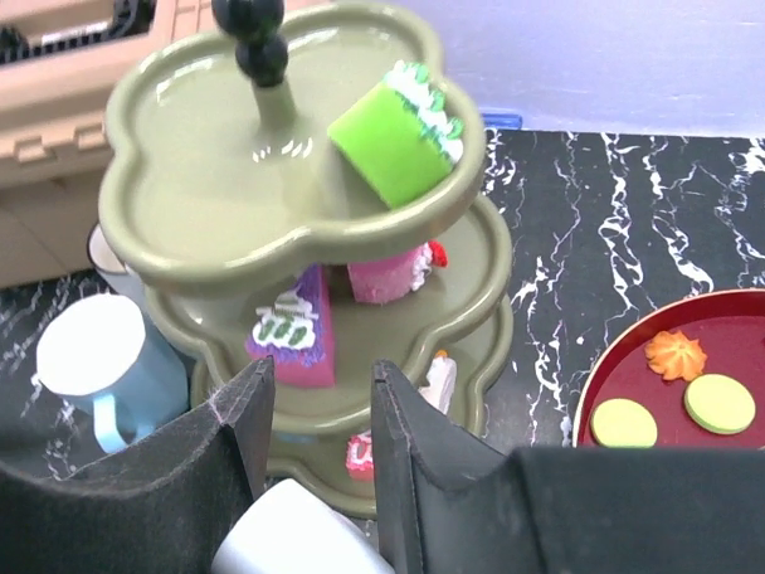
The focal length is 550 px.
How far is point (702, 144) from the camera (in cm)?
54.5
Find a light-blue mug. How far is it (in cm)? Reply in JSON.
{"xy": [97, 365], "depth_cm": 38.0}
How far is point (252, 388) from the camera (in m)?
0.121
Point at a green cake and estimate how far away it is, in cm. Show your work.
Location: (395, 140)
Edges: (368, 91), (444, 179)
Size in pixels = √((444 - 368)² + (179 - 91)²) = 116 px
Actual size ≈ 4.7 cm
Depth = focal length · actual size / size in pixels = 550 · 4.7 / 116 = 22.3 cm
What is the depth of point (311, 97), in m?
0.286
